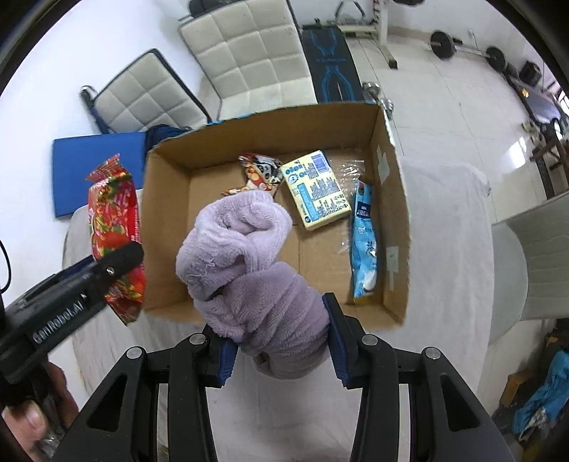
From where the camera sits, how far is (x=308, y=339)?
8.8 centimetres

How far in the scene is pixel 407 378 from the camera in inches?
2.42

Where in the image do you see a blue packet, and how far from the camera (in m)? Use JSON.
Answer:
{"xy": [363, 235], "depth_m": 0.273}

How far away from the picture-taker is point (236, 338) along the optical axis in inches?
3.18

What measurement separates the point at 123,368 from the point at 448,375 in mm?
116

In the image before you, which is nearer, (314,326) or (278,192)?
(314,326)

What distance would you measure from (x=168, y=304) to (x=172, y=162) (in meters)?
0.232

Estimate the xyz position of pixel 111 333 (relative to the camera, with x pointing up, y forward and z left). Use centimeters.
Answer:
(-23.9, 37.5, 43.8)

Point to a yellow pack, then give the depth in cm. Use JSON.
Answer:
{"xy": [315, 188], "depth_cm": 27.6}

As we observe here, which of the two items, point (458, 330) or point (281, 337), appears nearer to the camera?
point (281, 337)

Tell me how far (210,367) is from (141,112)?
0.966 meters

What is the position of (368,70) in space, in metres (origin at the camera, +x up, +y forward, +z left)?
(1.106, 1.041, -0.546)

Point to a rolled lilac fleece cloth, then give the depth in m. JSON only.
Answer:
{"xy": [249, 263], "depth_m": 0.084}

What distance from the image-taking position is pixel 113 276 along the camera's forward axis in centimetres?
9.8

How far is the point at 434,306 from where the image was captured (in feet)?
0.847

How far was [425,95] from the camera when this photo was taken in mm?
937

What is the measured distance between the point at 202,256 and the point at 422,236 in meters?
0.305

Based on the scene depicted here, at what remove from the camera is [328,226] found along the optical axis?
0.310 metres

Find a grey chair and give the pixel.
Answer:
(533, 249)

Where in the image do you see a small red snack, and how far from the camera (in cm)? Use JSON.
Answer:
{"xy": [260, 174], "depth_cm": 30.7}

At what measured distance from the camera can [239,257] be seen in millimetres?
84
